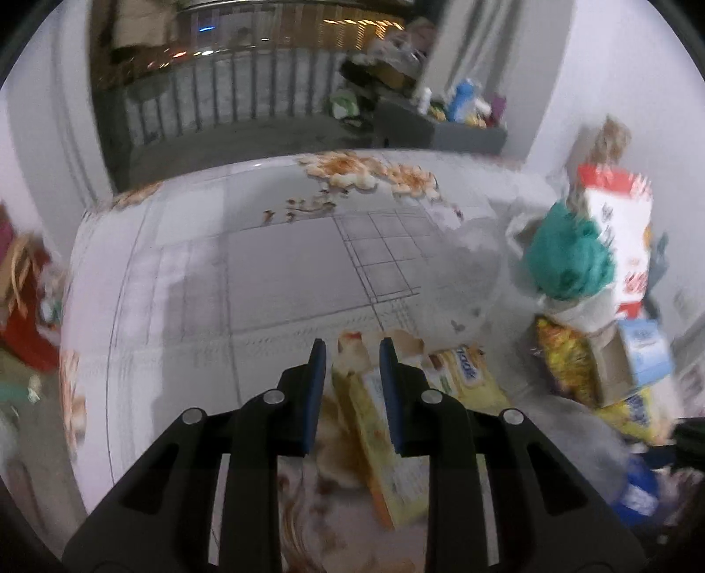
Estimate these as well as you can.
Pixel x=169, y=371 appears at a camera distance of 5.3 inches.
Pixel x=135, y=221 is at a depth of 8.4 inches.
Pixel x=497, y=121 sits 39.4 inches from the camera.
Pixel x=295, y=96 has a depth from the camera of 68.2 inches.
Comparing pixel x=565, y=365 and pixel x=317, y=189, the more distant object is pixel x=317, y=189.
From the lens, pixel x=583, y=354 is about 6.7 inches away.
